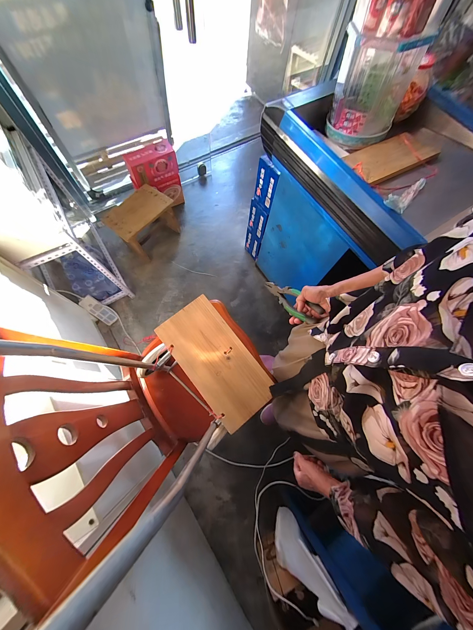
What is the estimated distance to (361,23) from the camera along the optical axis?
594 mm

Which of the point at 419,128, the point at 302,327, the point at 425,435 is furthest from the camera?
the point at 419,128

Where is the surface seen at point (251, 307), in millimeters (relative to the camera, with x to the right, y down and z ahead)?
(88, -43, 1363)

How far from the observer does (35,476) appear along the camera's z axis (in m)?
0.337

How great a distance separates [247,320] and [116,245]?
99.7 cm

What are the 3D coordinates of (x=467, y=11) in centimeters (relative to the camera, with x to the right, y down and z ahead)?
(112.1, -147.6, 110.1)

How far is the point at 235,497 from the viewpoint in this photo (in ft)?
3.522

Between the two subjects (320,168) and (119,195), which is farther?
(119,195)

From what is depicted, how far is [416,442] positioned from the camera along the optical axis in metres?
0.193

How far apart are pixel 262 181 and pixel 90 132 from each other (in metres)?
1.054

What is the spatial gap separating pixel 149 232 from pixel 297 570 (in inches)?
67.25

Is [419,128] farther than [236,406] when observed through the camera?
Yes

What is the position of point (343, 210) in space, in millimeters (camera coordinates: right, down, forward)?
(299, -291, 631)

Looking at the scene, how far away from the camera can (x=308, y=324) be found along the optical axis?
530mm

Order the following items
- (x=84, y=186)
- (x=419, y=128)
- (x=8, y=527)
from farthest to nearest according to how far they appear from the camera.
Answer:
(x=84, y=186), (x=419, y=128), (x=8, y=527)

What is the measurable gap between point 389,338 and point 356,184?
0.538 meters

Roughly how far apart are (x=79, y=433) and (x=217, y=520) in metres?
0.956

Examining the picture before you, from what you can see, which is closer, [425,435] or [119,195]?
[425,435]

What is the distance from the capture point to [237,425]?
583mm

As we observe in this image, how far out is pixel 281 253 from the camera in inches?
43.62

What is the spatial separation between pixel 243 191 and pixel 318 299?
143.9cm

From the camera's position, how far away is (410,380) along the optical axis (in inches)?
8.35

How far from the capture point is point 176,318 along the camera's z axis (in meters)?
0.654
